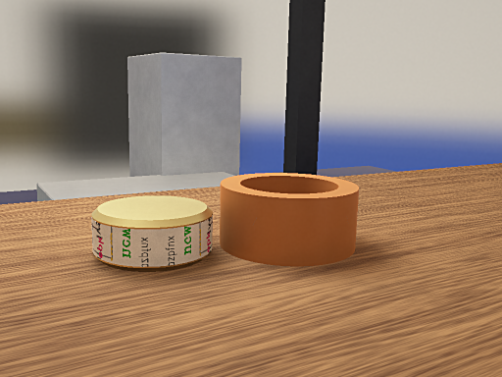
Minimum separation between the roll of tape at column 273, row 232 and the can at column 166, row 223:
0.9 centimetres
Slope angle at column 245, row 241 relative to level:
90 degrees
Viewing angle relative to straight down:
79 degrees
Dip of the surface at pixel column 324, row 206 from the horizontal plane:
90 degrees
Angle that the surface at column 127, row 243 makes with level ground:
90 degrees
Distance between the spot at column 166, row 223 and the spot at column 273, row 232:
7.3 centimetres
